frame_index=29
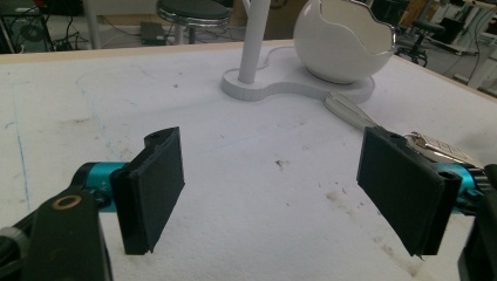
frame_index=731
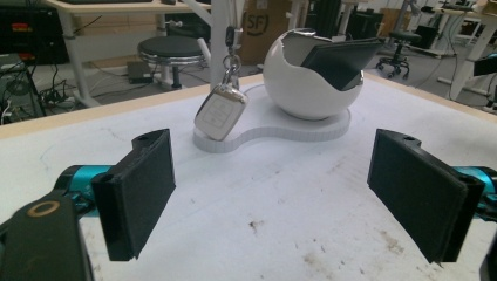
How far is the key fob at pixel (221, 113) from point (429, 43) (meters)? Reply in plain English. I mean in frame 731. The estimated distance from point (429, 43) to the key fob at pixel (221, 113) is 4.527 metres.
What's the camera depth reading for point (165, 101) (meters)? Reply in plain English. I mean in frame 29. By my estimate, point (165, 101) is 0.269 metres from the camera.
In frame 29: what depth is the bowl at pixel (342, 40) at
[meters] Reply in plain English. The bowl at pixel (342, 40) has a depth from the camera of 0.293 metres.
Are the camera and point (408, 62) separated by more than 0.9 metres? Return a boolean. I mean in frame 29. False
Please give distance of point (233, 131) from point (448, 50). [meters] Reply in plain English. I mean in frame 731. A string stretched from point (233, 131) to point (448, 50) would measure 4.562 metres.
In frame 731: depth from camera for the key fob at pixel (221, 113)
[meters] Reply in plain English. Along the camera's viewing axis, the key fob at pixel (221, 113) is 0.268 metres out.
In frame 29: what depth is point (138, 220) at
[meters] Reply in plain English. By my estimate, point (138, 220) is 0.071 metres from the camera.
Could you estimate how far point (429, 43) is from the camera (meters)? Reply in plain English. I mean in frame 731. Point (429, 43) lies at roughly 3.664 metres from the camera.
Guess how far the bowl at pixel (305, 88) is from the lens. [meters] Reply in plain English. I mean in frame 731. The bowl at pixel (305, 88) is at a depth of 0.301 metres.
